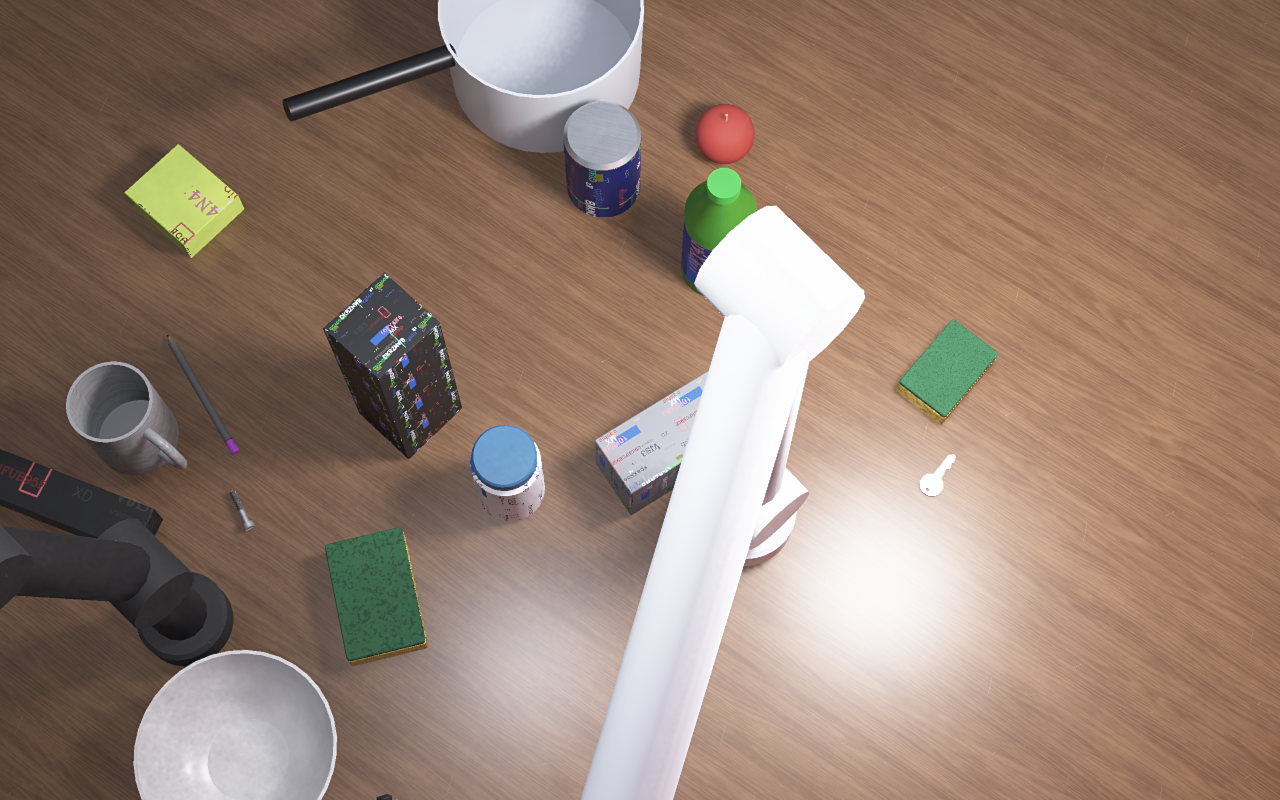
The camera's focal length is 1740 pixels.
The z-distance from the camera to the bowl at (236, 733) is 1.55 m.
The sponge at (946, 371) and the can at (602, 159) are 0.38 m apart.
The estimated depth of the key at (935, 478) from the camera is 1.64 m.
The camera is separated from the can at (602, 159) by 1.63 m.
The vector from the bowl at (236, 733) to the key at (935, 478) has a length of 0.68 m.
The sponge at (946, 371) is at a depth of 1.65 m.
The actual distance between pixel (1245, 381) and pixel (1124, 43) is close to 0.38 m.
